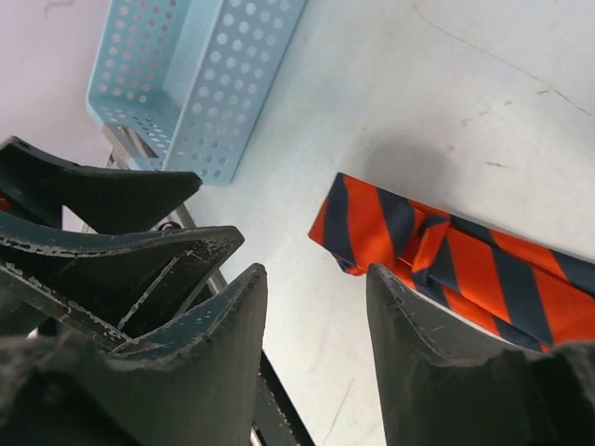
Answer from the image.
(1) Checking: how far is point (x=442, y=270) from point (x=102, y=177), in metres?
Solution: About 0.231 metres.
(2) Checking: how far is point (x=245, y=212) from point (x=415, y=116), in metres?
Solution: About 0.195 metres.
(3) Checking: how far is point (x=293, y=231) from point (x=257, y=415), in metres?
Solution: About 0.178 metres.
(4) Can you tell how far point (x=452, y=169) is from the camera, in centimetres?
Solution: It's about 25.8 centimetres away.
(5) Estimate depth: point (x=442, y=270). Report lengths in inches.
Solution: Estimated at 9.6 inches.
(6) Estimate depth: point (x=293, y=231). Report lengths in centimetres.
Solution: About 35.7 centimetres.
